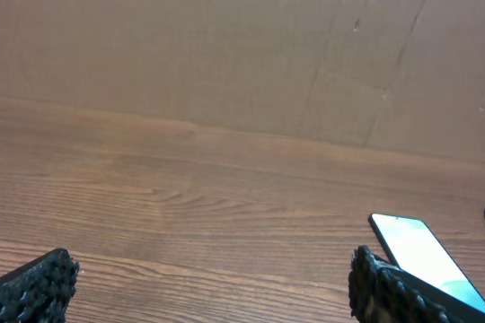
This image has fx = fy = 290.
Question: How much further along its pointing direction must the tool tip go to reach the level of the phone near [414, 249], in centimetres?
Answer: 19.3 cm

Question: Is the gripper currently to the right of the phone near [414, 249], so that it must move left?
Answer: nope

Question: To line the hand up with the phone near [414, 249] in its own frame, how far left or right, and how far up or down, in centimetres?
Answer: right: 23.6 cm, down: 17.3 cm

